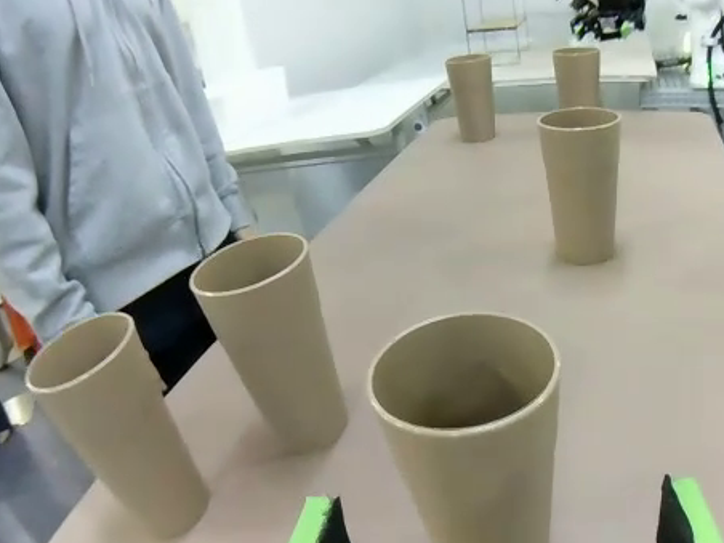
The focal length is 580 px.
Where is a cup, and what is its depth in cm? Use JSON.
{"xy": [468, 446], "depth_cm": 22.9}
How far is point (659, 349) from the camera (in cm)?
49.4
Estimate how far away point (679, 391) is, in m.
0.446
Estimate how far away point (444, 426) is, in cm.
31.8
